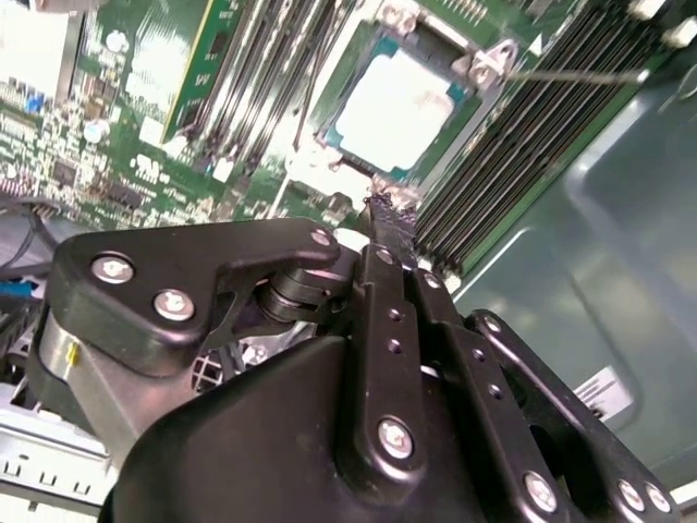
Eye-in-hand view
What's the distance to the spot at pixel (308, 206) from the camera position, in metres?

About 0.234 metres

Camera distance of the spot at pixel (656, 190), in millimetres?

About 169 millimetres

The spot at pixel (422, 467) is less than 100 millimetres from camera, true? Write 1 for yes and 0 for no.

1

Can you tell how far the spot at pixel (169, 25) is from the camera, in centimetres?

About 18.4 centimetres

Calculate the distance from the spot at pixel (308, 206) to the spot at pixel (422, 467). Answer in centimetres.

About 18.5 centimetres

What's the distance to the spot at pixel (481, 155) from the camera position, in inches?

About 8.4 inches

